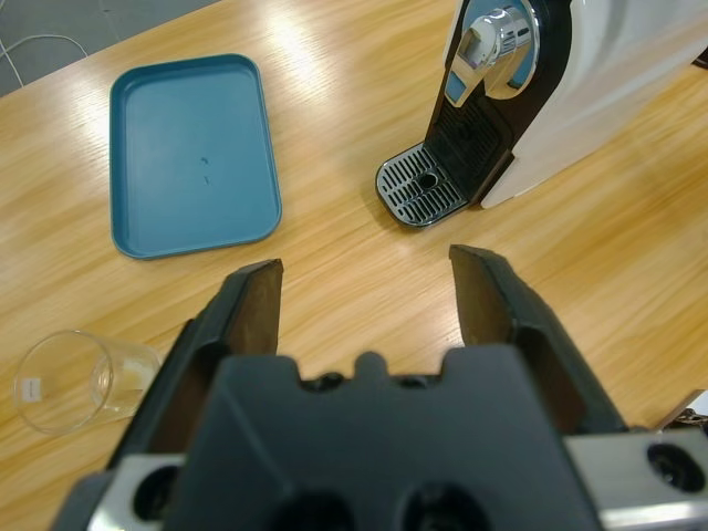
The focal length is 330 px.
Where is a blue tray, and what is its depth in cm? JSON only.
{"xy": [193, 165], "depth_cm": 35.5}
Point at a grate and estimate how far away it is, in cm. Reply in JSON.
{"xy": [414, 187], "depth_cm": 33.9}
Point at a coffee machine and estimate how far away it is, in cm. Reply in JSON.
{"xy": [547, 76], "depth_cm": 19.1}
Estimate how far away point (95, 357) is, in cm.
30.7
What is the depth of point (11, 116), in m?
0.362
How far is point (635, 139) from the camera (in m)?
0.385
